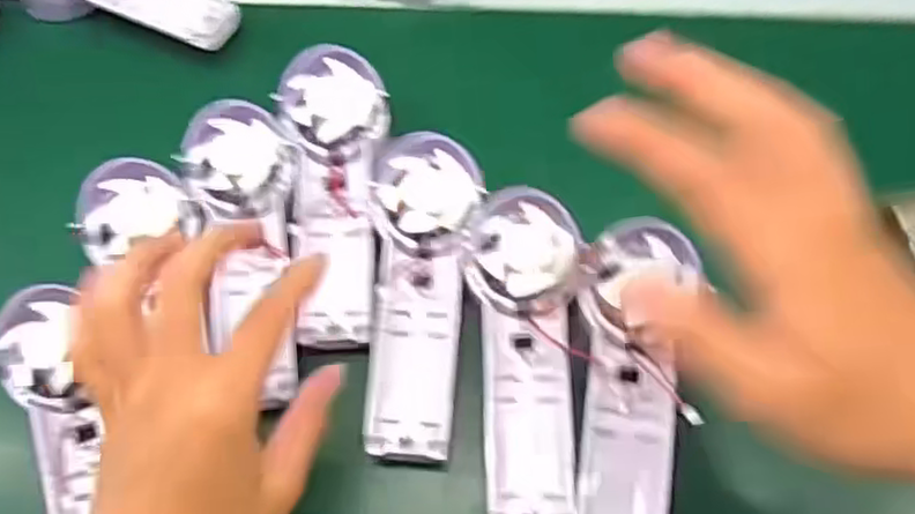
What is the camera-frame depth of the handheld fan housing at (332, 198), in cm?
44.8
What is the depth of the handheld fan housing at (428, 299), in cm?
42.2
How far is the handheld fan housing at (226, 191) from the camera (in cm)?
43.6
